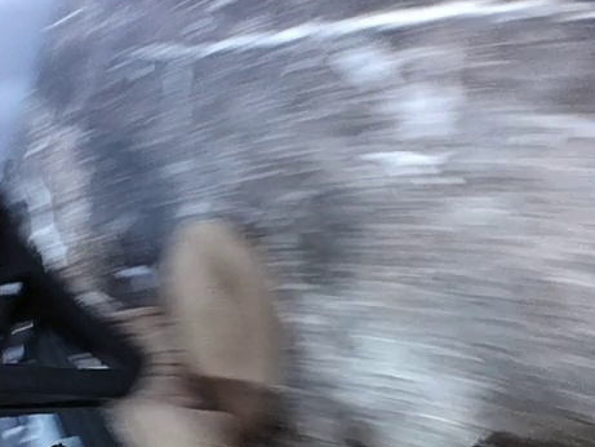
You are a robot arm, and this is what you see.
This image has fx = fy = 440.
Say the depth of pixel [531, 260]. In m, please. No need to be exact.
0.10 metres.
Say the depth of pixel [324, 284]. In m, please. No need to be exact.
0.13 metres.
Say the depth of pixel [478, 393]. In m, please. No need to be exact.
0.10 metres.
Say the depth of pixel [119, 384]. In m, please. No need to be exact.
0.15 metres.
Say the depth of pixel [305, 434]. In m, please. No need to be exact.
0.13 metres.
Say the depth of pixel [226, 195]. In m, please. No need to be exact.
0.17 metres.
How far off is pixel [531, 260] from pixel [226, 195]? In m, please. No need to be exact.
0.11 metres.
